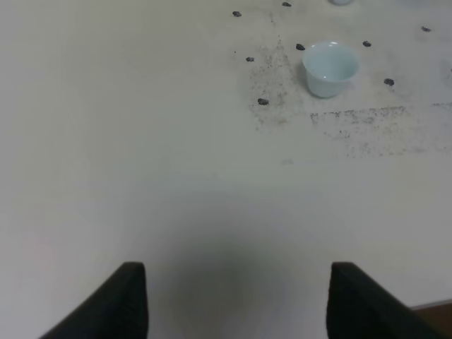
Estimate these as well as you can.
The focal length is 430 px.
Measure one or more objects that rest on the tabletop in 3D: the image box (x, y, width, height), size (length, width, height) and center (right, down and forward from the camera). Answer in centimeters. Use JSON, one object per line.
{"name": "white ceramic cup", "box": [303, 41, 56, 56], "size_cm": [5.3, 4.9, 3.8], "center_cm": [10.3, -9.7, 44.0]}

